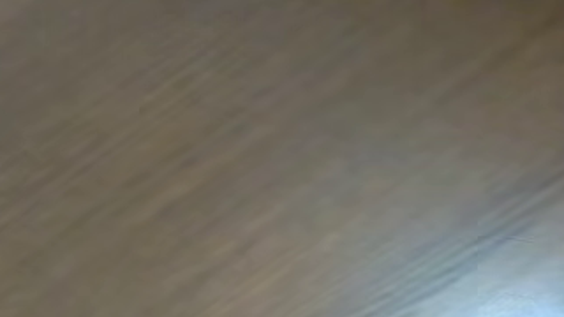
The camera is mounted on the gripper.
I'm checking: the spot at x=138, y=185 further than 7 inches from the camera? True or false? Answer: True
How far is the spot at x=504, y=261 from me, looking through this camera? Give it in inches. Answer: 13.3 inches
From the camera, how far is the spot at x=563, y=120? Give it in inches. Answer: 13.9 inches
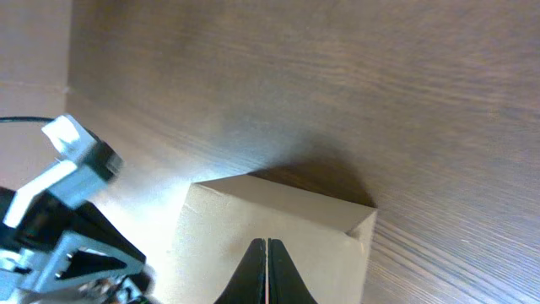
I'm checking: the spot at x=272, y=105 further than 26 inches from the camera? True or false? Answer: False
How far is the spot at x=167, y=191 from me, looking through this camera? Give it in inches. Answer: 20.7 inches
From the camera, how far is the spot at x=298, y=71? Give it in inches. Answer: 13.9 inches
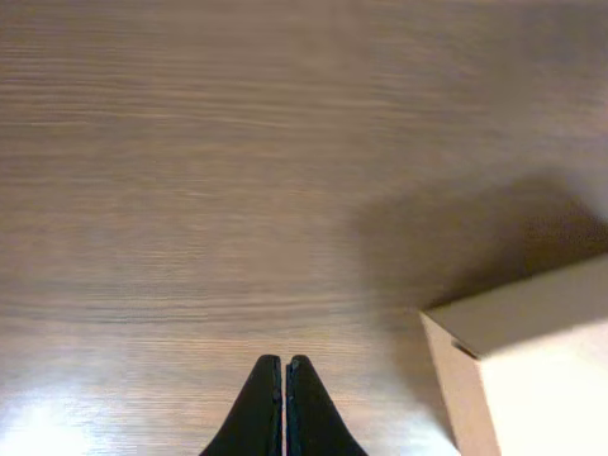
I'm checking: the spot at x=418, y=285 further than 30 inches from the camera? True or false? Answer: False
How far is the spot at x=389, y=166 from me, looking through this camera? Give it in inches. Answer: 13.5 inches
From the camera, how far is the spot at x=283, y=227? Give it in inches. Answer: 13.4 inches
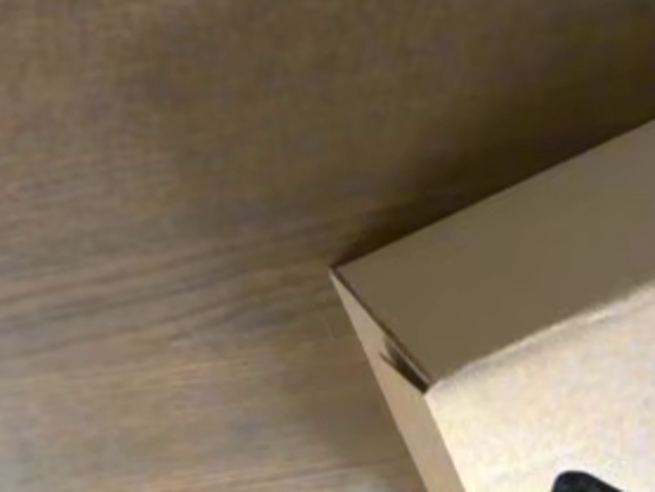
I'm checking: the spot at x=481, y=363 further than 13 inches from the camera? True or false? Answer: False
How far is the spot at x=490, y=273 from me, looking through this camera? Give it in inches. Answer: 9.0 inches
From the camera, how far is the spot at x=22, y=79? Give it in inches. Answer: 9.6 inches
